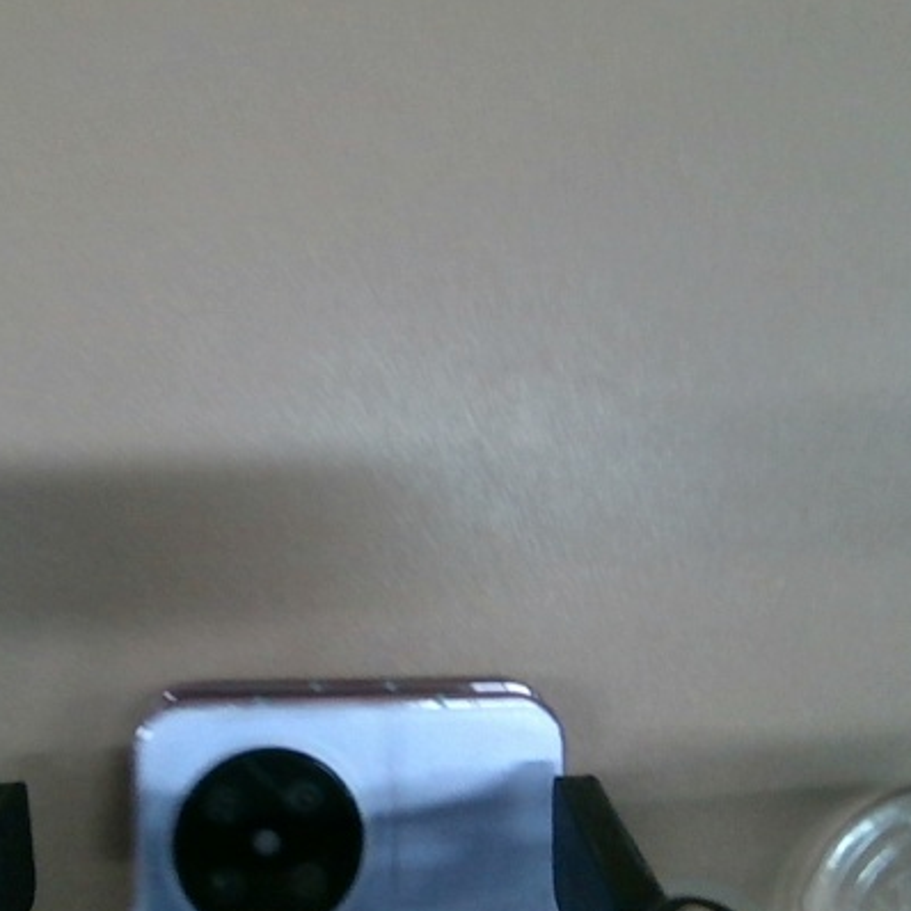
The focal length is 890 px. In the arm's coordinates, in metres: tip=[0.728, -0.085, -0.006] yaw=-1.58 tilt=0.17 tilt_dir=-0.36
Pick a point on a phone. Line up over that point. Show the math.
Phone: at (296, 838)
Where the gripper would land: (293, 795)
Gap right in the image: about 0.000 m
Gap up in the image: about -0.006 m
Image right, in the arm's axes = (cos(yaw), sin(yaw)) = (cos(-1.58), sin(-1.58)) = (-0.009, -1.000)
Image up, in the arm's axes = (-sin(yaw), cos(yaw)) = (1.000, -0.009)
Move = gap right * image right + gap up * image up = 0.000 * (-0.009, -1.000) + (-0.006) * (1.000, -0.009) = (-0.006, 0.000) m
Goal = tip + move = (0.728, -0.085) + (-0.006, 0.000) = (0.722, -0.085) m
Length of the move = sqrt((-0.006)^2 + 0.000^2) = 0.006 m
Already lined up (within 0.02 m)? 0.006 < 0.02, so yes
